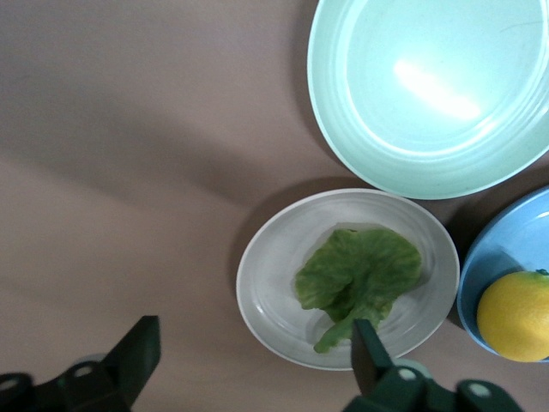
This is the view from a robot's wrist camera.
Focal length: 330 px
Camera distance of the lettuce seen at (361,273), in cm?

30.2

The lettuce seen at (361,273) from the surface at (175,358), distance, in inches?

9.0

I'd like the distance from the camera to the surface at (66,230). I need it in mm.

303

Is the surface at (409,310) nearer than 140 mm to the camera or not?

no

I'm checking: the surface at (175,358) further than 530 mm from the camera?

no

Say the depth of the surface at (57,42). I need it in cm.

24.0

